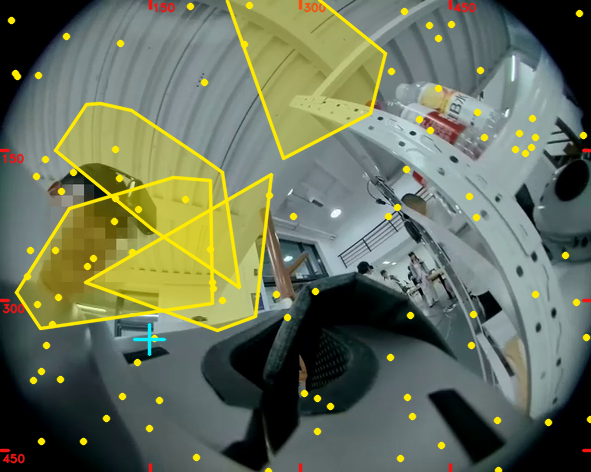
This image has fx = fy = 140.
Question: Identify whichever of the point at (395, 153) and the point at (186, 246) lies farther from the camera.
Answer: point at (186, 246)

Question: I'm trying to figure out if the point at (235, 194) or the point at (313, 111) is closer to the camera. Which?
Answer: point at (313, 111)

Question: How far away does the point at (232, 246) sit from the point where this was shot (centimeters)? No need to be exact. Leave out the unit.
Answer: 207

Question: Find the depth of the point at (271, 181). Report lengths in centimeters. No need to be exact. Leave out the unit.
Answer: 144

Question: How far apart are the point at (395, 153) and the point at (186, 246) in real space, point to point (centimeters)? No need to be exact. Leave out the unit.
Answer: 255

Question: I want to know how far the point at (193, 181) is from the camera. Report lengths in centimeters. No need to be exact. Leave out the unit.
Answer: 122

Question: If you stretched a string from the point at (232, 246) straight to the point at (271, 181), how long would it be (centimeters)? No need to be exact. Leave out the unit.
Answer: 123

